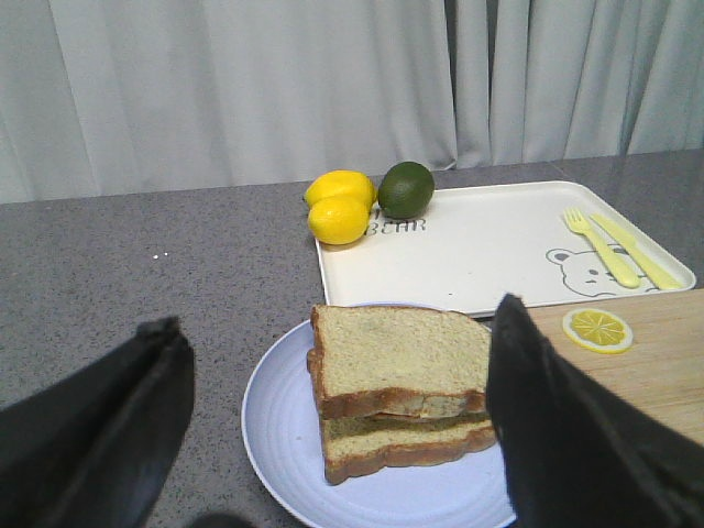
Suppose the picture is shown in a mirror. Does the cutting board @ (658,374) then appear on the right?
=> No
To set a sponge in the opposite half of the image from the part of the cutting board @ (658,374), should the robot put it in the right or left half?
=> Left
